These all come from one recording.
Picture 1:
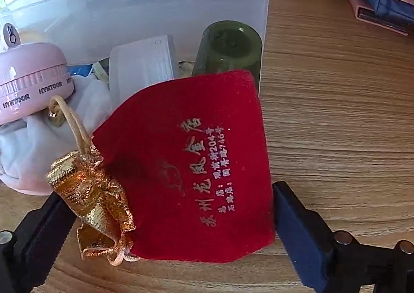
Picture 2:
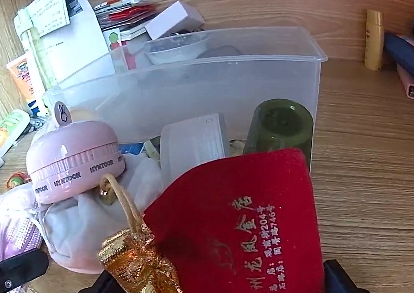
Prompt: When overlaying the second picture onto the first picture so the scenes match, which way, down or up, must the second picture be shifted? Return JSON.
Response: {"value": "up"}

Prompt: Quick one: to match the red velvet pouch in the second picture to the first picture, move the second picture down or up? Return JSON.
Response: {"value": "up"}

